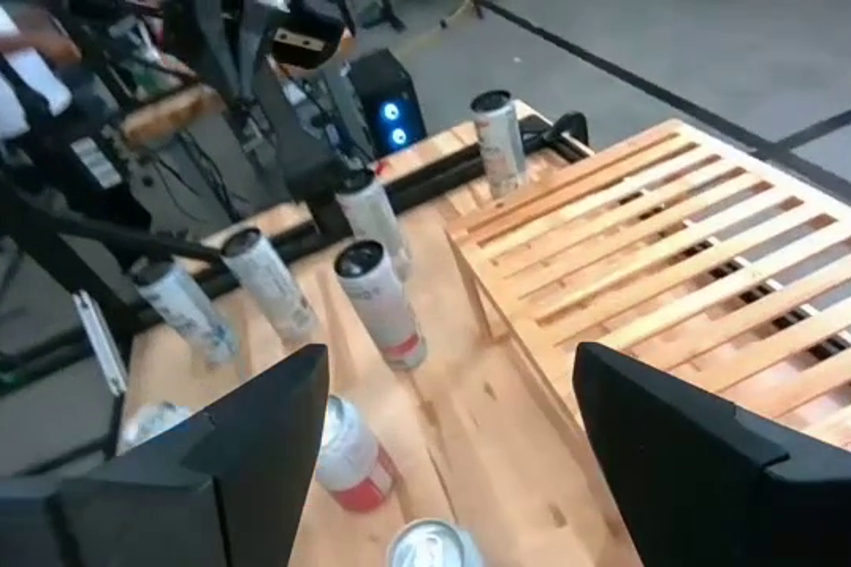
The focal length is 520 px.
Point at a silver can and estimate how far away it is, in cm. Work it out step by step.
Pixel: (433, 545)
Edges: (390, 544), (474, 544)
Span in pixels = 474 - 390 = 84 px
True span ≈ 5.2 cm
Depth = focal length × true span / span in pixels = 520 × 5.2 / 84 = 32.2 cm
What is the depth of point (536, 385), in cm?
47.8
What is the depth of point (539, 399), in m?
0.469
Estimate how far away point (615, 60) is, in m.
2.225
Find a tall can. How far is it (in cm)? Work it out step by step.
Pixel: (252, 260)
Edges: (234, 235), (308, 334)
Span in pixels = √((308 - 234)² + (334 - 235)²) = 124 px
True span ≈ 13.9 cm
Depth = focal length × true span / span in pixels = 520 × 13.9 / 124 = 58.3 cm
